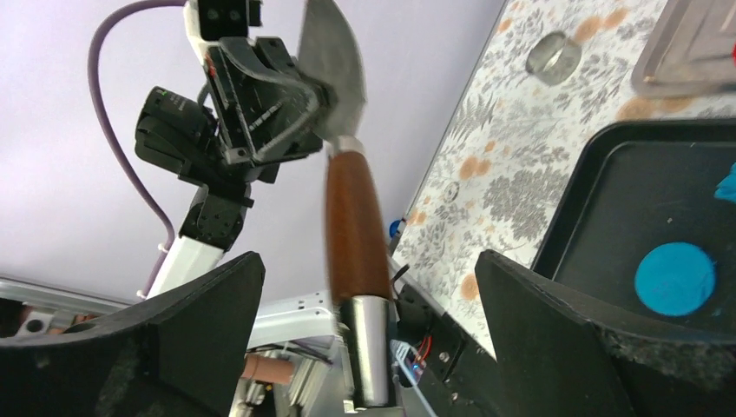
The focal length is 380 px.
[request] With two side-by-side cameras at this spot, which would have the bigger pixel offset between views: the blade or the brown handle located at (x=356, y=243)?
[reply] the brown handle
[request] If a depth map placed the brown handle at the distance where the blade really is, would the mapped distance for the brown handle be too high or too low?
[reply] too high
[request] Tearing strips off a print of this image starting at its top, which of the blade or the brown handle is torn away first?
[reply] the blade
